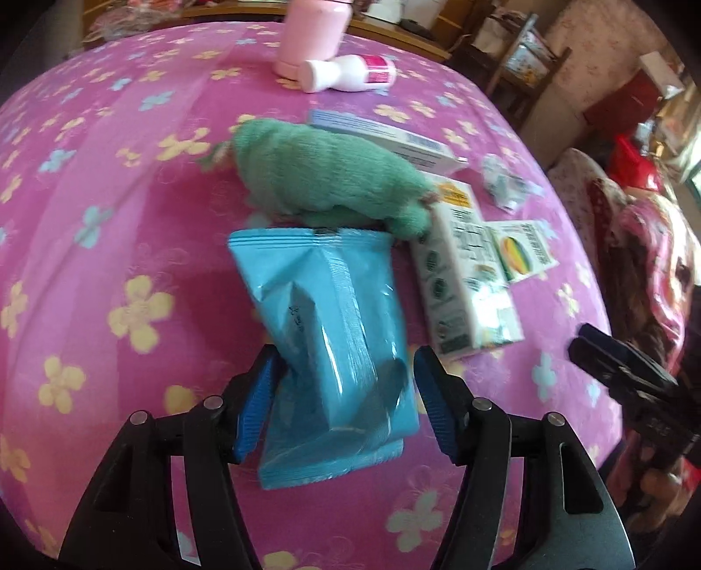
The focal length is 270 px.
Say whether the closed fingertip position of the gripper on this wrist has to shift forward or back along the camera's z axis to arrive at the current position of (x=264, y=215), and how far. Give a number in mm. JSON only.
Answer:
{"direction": "forward", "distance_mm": 24}

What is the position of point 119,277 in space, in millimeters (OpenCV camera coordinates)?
(-127, -5, 111)

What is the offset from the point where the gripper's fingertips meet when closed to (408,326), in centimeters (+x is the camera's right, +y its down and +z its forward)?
(3.6, -1.1, 2.3)

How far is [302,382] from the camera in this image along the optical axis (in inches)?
4.09

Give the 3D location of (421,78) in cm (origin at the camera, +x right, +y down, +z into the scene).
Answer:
(13.7, -38.2, 37.3)

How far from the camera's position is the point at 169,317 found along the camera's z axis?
0.375ft

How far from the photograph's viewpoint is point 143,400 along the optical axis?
0.308 feet

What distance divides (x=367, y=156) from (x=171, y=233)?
0.383ft

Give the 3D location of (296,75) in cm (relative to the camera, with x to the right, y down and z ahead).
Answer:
(-5.6, -23.4, 22.8)

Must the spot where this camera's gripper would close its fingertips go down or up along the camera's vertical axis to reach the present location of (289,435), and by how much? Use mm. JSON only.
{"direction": "down", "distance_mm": 26}

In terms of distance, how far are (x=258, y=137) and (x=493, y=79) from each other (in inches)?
55.90

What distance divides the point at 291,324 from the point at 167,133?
7.72 inches

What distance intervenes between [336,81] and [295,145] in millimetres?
192

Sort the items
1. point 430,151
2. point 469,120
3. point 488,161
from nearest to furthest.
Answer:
1. point 430,151
2. point 488,161
3. point 469,120

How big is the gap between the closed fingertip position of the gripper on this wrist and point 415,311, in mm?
54

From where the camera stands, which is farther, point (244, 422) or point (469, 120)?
point (469, 120)

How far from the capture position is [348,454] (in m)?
0.101

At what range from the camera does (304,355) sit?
105 mm

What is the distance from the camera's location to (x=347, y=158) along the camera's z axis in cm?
11.4

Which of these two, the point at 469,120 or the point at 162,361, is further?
the point at 469,120

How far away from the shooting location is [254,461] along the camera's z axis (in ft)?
0.330

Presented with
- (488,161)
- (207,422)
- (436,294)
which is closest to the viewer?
(207,422)

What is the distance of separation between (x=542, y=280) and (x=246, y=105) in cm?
33.5

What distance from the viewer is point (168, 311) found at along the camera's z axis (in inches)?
4.55

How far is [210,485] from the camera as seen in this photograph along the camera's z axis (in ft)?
0.142

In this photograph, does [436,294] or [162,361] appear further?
[436,294]

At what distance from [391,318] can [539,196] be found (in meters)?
0.360
